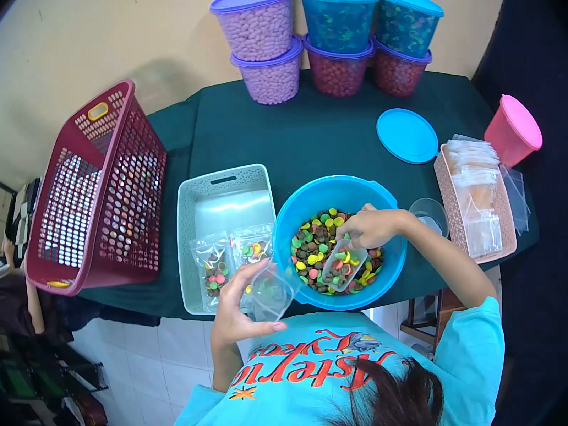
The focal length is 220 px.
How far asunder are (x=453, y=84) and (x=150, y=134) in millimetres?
1147

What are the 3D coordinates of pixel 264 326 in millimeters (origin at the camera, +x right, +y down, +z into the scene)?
(-21, 128, 222)

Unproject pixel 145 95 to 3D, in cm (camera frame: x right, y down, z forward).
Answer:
(-55.1, -46.4, 64.1)

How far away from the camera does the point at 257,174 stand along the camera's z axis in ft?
1.685

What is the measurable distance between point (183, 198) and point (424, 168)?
0.640 m

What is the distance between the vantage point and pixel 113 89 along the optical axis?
409mm

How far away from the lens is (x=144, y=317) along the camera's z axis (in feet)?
3.454

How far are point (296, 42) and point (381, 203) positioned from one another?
0.509 m

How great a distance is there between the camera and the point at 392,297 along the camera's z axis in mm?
436

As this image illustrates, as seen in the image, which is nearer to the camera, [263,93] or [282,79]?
[282,79]

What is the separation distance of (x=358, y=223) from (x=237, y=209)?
32.0 centimetres

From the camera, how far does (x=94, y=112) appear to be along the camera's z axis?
0.492m

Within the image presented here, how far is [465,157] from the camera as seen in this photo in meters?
0.400

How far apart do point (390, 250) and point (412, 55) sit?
566 millimetres

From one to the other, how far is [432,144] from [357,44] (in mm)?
354

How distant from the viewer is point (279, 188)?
52.9cm

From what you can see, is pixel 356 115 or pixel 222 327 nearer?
pixel 222 327

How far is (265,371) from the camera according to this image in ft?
0.687

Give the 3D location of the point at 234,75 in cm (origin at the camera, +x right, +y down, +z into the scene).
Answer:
(-18.5, -51.9, 69.2)

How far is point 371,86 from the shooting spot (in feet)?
1.959

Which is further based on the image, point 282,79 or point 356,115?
point 356,115
